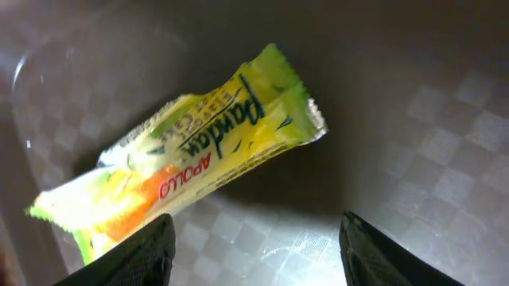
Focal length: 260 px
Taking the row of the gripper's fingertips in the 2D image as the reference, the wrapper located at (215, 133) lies above it.
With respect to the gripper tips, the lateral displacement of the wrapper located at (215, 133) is 1.5 cm to the left.
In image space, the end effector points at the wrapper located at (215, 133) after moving up.
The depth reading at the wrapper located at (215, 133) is 10.1 cm.
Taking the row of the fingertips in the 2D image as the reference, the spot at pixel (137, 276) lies below it.
